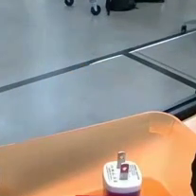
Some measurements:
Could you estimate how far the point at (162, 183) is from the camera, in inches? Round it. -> Maybe 11in.
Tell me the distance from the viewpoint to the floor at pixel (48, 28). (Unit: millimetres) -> Its depth is about 3298mm.
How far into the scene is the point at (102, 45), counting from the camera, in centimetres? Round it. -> 287cm from the camera.
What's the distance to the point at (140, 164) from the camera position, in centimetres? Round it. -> That's 29cm.
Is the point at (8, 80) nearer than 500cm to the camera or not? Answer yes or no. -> Yes.
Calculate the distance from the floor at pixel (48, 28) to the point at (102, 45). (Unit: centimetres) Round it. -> I'd say 77cm.
